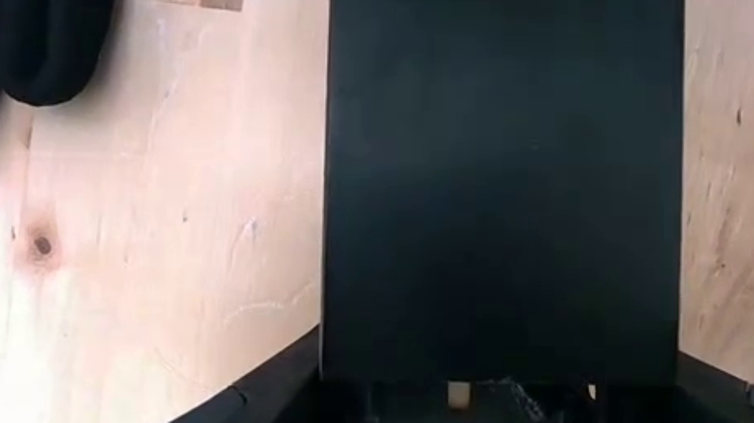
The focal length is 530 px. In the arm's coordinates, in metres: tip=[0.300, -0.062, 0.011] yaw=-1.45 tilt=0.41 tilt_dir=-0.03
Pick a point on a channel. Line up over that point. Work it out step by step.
Channel: at (506, 167)
Spot straight below the gripper: (476, 345)
Error right in the image: about 0.000 m
Error up in the image: about 0.029 m
Image right, in the arm's axes = (cos(yaw), sin(yaw)) = (cos(-1.45), sin(-1.45)) = (0.121, -0.993)
Image up, in the arm's axes = (-sin(yaw), cos(yaw)) = (0.993, 0.121)
Move = error right * image right + error up * image up = 0.000 * (0.121, -0.993) + 0.029 * (0.993, 0.121) = (0.029, 0.004) m
Target = tip + move = (0.300, -0.062) + (0.029, 0.004) = (0.329, -0.058) m
Distance to move = sqrt(0.029^2 + 0.004^2) = 0.029 m
Lined up already (within 0.02 m)? 0.029 >= 0.02, so no
